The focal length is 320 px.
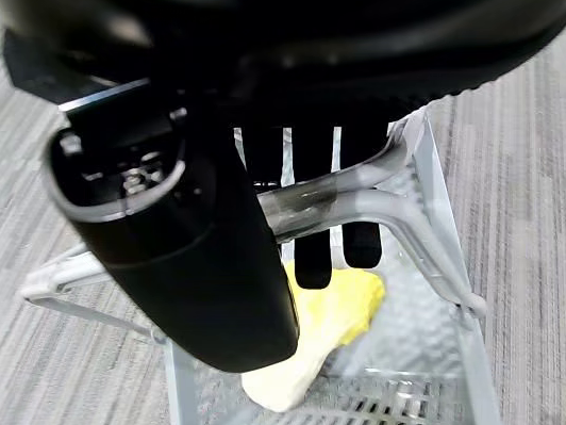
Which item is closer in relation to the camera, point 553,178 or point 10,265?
point 553,178

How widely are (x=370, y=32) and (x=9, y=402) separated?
1.181 metres

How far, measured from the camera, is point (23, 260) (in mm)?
1034

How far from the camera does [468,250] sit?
60.5cm

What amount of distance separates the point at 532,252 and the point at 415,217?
24.57 inches

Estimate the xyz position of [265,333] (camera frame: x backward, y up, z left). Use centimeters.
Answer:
(-7.4, -2.8, 0.4)

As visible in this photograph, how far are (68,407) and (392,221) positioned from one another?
964mm

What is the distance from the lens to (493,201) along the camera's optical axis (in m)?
0.632

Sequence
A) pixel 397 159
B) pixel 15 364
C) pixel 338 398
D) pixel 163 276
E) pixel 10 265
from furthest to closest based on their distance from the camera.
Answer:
pixel 10 265
pixel 15 364
pixel 338 398
pixel 397 159
pixel 163 276

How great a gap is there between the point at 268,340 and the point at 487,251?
2.123ft

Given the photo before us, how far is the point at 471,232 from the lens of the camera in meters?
0.620

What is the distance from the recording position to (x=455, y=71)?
5.3 cm

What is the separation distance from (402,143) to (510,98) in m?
0.813

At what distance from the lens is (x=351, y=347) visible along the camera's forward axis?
416mm

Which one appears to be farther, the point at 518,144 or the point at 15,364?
the point at 15,364

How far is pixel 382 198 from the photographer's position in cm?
9.4

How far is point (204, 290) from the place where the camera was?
60 mm

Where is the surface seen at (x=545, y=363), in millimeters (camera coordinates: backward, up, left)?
(-491, -239, -415)

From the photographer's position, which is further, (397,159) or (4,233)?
(4,233)

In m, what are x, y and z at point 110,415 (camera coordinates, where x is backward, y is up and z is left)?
(-0.700, -0.454, 0.386)

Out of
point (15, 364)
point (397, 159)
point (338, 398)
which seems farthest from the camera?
point (15, 364)

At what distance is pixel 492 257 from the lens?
587mm
